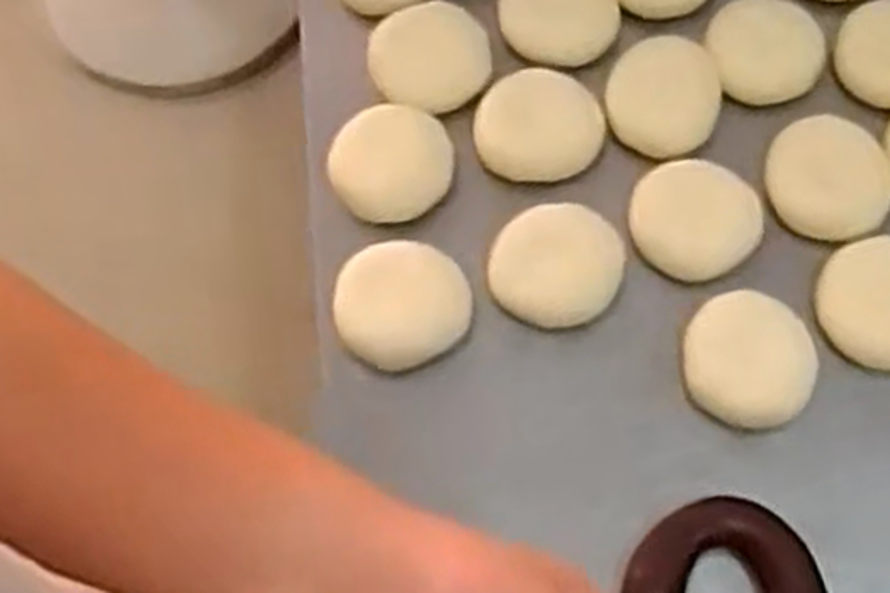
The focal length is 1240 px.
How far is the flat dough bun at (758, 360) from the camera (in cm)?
59.7
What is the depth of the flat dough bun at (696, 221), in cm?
63.0
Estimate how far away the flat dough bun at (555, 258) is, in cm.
62.0
